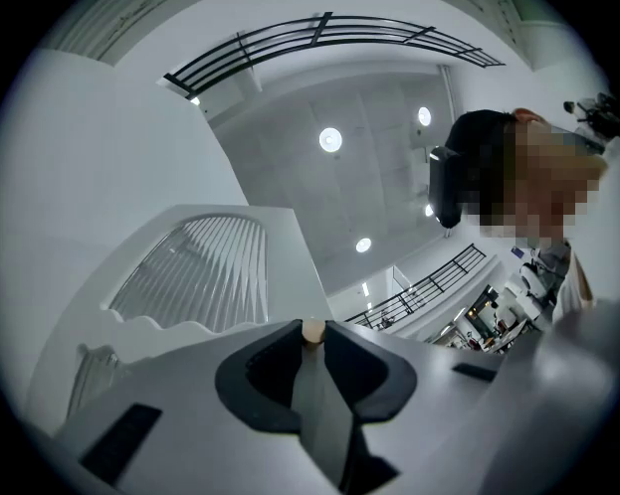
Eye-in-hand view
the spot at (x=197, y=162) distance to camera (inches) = 34.7
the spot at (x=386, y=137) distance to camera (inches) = 144.3
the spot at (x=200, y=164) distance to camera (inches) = 36.1
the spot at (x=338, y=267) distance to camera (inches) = 237.9
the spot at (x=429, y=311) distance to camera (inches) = 132.3
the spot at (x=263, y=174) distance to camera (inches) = 151.0
